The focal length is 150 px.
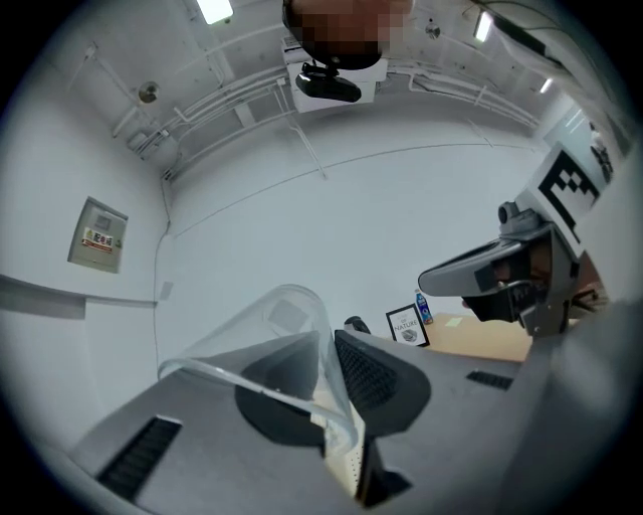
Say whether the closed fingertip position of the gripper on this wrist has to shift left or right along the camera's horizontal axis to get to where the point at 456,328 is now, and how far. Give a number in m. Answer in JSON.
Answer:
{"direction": "right", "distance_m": 0.608}

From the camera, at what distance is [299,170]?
1.186 metres

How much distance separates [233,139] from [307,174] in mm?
1105

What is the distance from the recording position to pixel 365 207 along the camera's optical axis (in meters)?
1.053

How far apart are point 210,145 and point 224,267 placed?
1466 mm

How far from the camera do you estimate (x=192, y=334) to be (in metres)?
0.929

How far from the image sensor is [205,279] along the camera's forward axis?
3.382 ft

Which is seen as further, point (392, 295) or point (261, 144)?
point (261, 144)

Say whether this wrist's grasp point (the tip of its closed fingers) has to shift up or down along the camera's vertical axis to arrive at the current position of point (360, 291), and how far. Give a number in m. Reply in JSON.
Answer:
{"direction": "down", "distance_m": 0.156}

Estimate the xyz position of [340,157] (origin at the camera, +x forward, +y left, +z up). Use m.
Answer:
(1.180, -0.147, 0.875)

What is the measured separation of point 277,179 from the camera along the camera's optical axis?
1.183 metres

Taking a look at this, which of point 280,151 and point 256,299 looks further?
point 280,151

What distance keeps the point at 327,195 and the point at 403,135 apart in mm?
1109

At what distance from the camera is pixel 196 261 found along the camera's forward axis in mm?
1078

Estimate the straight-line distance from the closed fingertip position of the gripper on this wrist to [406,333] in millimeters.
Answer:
688

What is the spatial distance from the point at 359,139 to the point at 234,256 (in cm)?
152.4

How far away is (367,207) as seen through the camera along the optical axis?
1052 millimetres

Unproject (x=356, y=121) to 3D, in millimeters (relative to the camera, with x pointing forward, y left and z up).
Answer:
(1285, -354, 1465)

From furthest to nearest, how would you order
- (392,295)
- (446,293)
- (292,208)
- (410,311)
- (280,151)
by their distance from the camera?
(280,151)
(292,208)
(392,295)
(410,311)
(446,293)

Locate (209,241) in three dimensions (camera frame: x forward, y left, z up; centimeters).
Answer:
(110.8, 96.1, 13.4)

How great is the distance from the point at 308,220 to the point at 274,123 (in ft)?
4.507

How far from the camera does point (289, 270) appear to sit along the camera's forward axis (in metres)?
0.992

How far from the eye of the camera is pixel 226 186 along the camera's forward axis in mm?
1229

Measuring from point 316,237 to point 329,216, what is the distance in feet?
0.591

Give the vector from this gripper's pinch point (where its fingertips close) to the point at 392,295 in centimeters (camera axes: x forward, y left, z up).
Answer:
(78.3, -42.7, -18.3)

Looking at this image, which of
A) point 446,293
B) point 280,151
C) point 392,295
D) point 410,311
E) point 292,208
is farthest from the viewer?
point 280,151
